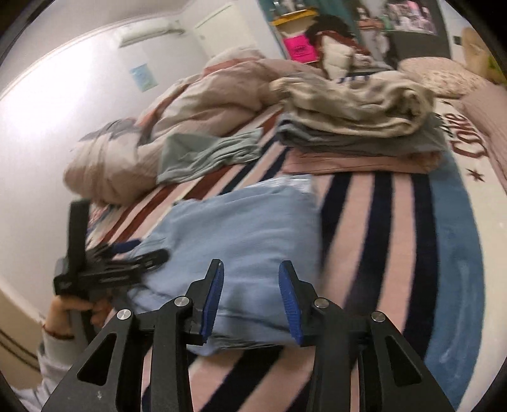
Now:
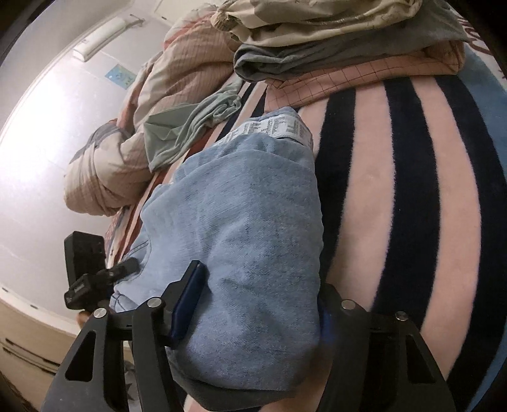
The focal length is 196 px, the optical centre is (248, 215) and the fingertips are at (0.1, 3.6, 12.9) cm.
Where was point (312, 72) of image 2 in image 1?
[327, 153]
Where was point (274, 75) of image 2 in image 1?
[299, 146]
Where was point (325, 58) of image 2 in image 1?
[340, 146]
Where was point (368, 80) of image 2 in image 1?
[363, 170]
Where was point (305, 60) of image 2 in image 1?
[326, 144]
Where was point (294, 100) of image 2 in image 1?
[309, 169]
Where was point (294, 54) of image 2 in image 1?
[320, 137]
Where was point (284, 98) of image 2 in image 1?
[302, 165]
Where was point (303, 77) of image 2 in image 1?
[320, 155]
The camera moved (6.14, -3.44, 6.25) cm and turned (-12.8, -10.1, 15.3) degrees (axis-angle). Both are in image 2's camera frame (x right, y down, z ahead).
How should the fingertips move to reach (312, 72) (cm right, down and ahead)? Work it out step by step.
Same point in image 1: (327, 153)
Lens distortion: too large to triangulate
Depth ≈ 16.4 cm
Right of the camera ≈ 7.0 cm
Down from the camera ≈ -15.8 cm
From the fingertips = (right, down, depth) − fingertips = (7.0, -15.8, 16.4) − (0.1, 3.6, 12.9) = (6.9, -19.4, 3.5) cm
Between the fingers? no
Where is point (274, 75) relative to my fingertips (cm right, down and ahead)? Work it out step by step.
Same point in image 1: (299, 146)
Lens distortion: large, but it has little effect on this depth
Without the rotation = (299, 146) rotated by (12.8, 10.1, -15.3) degrees = (316, 67)
Parallax in x = 316 − 274 = 42 px
Pixels from centre = 316 − 248 = 68 px
Depth = (focal length × move right − pixels from centre × move ahead) / parallax = (196 × 6.14 − 68 × 6.25) / 42 = (1203.44 − 425) / 42 = 778.44 / 42 = 18.5 cm
Right of the camera ≈ 3.1 cm
Down from the camera ≈ -16.4 cm
From the fingertips = (right, down, depth) − fingertips = (3.1, -16.4, 18.5) − (0.1, 3.6, 12.9) = (3.0, -20.0, 5.6) cm
Between the fingers? no
